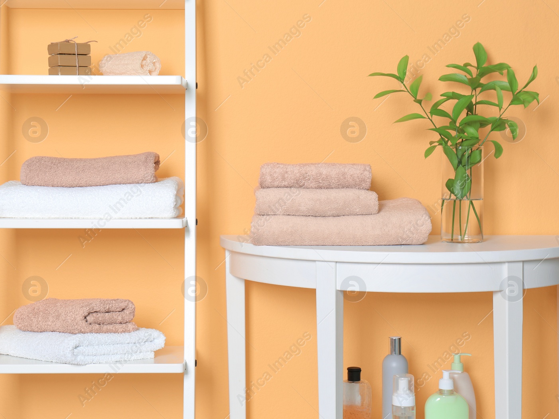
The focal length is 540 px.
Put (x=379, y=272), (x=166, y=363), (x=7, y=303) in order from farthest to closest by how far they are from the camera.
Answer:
(x=7, y=303) → (x=166, y=363) → (x=379, y=272)

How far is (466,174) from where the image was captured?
44.3 inches

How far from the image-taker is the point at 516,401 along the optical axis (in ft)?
3.09

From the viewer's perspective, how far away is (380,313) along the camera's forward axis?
1341 millimetres

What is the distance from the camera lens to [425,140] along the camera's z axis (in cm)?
133

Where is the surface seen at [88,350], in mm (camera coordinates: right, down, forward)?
(-386, 285, 1077)

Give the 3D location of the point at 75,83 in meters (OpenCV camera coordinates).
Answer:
(-0.41, -0.25, 1.08)

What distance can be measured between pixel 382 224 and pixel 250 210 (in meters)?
0.40

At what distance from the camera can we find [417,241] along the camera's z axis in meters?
1.04

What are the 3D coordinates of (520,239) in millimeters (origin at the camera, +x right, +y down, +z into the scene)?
(532, 66, 1186)

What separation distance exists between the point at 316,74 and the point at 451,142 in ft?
1.22

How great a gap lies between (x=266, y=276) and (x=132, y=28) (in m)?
0.70

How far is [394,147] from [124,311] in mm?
743

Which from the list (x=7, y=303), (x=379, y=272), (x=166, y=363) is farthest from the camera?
(x=7, y=303)

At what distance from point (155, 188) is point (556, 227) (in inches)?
38.4

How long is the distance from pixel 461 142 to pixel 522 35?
0.37 meters

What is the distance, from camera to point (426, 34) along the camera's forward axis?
1311 mm

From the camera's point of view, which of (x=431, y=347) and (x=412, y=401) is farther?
(x=431, y=347)

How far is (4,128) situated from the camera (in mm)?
1281

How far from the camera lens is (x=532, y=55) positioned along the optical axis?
1315 millimetres

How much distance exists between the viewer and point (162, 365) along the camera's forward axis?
1.09 metres

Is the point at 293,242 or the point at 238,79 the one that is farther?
the point at 238,79

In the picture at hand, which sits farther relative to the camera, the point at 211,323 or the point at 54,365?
the point at 211,323
